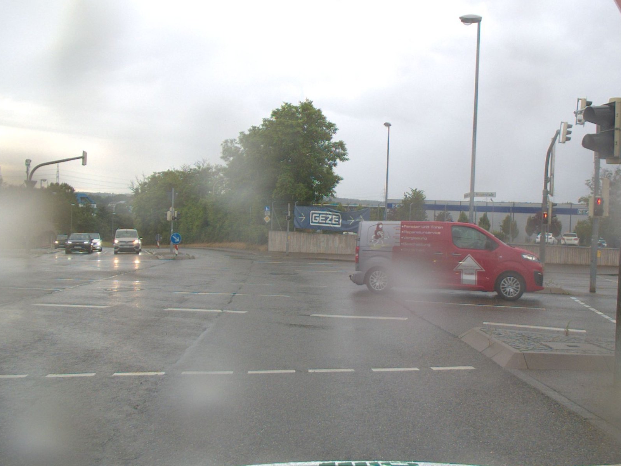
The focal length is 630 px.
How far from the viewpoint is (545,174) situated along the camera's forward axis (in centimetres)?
3095

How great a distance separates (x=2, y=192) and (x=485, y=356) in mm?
37940

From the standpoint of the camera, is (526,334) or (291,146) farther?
(291,146)

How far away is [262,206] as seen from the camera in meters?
53.4

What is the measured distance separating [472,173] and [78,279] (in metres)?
13.3

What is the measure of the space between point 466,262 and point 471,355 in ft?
26.6

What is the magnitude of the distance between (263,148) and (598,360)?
147ft

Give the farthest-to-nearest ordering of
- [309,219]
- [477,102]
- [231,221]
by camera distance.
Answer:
1. [231,221]
2. [309,219]
3. [477,102]

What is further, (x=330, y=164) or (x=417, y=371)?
(x=330, y=164)

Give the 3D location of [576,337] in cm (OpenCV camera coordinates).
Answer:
(374, 139, 865)

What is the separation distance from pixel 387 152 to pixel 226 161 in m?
31.4

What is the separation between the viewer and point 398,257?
15911 millimetres

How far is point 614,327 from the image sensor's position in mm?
11002

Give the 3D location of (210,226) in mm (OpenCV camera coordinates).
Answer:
(-12495, -843, 79501)

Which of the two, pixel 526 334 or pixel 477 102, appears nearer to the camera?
pixel 526 334

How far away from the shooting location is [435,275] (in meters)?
15.7

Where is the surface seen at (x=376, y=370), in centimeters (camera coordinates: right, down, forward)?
(74, 145, 696)

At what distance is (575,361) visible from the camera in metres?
7.29

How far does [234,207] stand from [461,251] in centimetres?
5260

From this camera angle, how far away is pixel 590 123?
21.1 ft

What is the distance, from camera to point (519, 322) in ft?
36.0

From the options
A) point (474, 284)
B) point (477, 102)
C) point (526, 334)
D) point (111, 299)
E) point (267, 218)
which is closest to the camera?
point (526, 334)

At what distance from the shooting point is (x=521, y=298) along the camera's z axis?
51.4 feet
